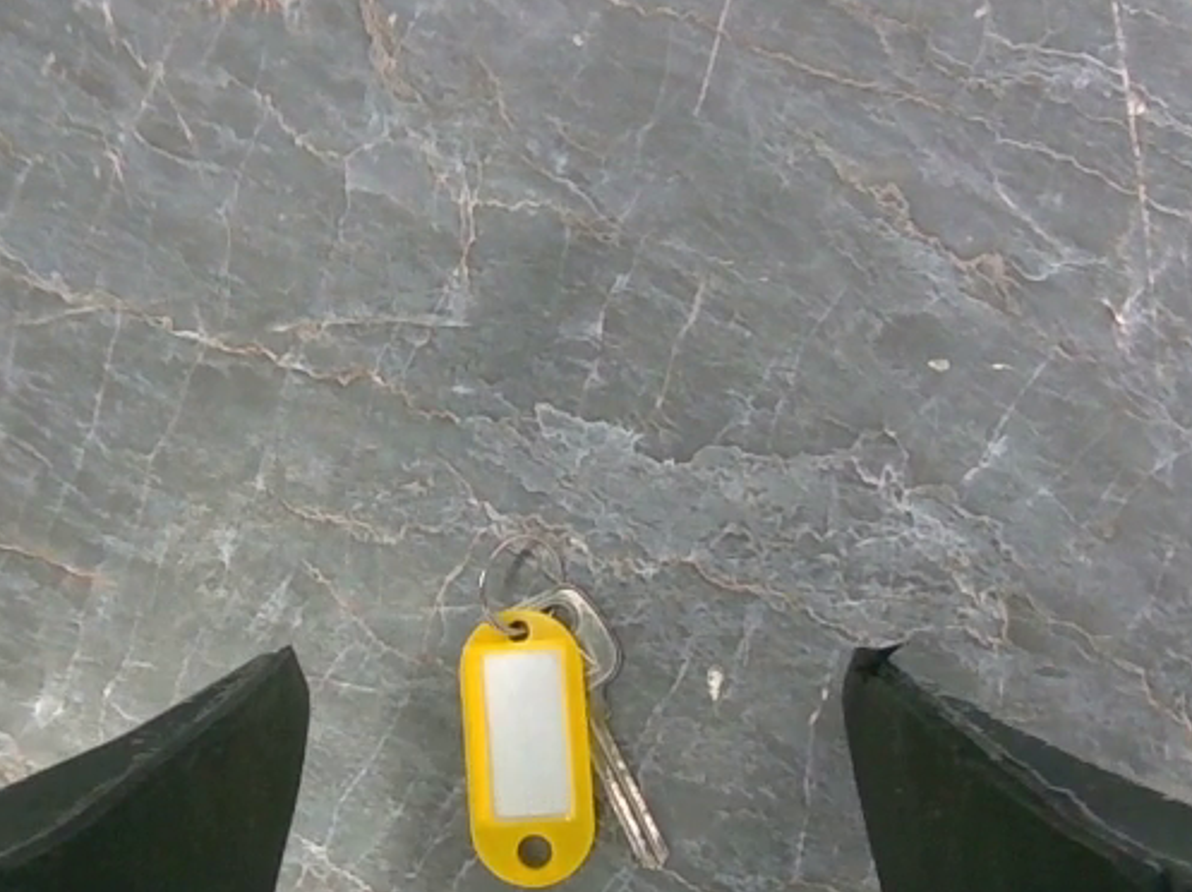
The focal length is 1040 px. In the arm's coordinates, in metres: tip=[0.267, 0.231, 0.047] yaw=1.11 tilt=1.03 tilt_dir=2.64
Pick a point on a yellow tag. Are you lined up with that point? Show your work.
Yellow tag: at (524, 674)
Spot straight below the gripper: (563, 678)
Offset right in the image ≈ -0.006 m
Offset up in the image ≈ 0.001 m
Image right, in the arm's axes = (cos(yaw), sin(yaw)) = (cos(1.11), sin(1.11)) = (0.445, 0.896)
Image up, in the arm's axes = (-sin(yaw), cos(yaw)) = (-0.896, 0.445)
Move = offset right × image right + offset up × image up = -0.006 × (0.445, 0.896) + 0.001 × (-0.896, 0.445) = (-0.004, -0.005) m
New position = tip + move = (0.267, 0.231) + (-0.004, -0.005) = (0.263, 0.226) m
Distance to move = √((-0.004)² + (-0.005)²) = 0.006 m
Lined up (within 0.02 m)? 0.006 < 0.02, so yes
